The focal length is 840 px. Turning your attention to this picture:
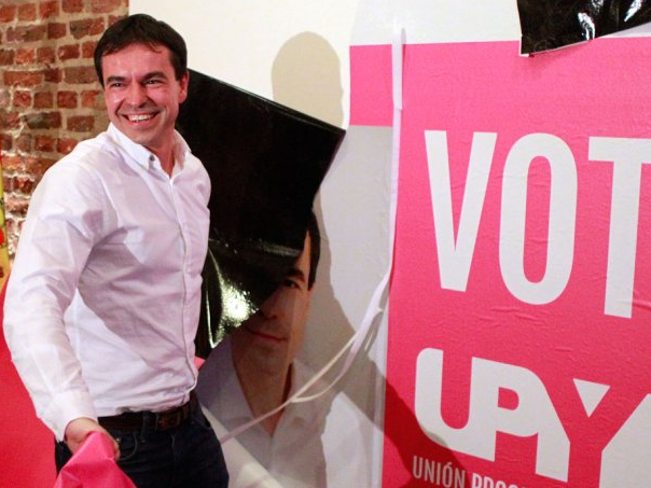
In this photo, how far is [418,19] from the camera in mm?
1850

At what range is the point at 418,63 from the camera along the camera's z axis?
1.86 meters

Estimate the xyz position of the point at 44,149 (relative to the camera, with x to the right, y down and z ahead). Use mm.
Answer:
(-947, -320, 2782)

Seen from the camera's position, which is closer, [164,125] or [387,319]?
[164,125]

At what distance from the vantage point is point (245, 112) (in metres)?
2.08

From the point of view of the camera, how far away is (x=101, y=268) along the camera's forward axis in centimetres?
146

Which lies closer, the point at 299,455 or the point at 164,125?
the point at 164,125

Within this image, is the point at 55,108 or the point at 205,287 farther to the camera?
the point at 55,108

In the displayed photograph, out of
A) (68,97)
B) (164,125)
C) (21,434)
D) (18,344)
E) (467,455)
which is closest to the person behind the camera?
(18,344)

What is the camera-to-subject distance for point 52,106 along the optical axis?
9.01 feet

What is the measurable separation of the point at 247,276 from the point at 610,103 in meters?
0.90

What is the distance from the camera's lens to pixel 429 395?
6.24 ft

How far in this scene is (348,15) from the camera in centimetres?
195

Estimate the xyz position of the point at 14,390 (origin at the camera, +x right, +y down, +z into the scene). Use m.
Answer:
(-0.88, 0.42, 2.33)

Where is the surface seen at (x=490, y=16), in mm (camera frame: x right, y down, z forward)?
(338, -467, 1750)

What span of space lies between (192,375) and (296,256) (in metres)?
0.54

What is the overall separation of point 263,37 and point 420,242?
677 mm

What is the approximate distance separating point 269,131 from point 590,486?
41.8 inches

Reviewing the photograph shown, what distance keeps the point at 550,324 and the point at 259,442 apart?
0.86 m

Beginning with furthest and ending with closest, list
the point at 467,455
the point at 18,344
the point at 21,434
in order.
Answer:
the point at 21,434, the point at 467,455, the point at 18,344

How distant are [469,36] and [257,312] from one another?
86cm

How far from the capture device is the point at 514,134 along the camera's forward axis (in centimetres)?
175

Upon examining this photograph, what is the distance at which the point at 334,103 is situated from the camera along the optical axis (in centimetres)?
201
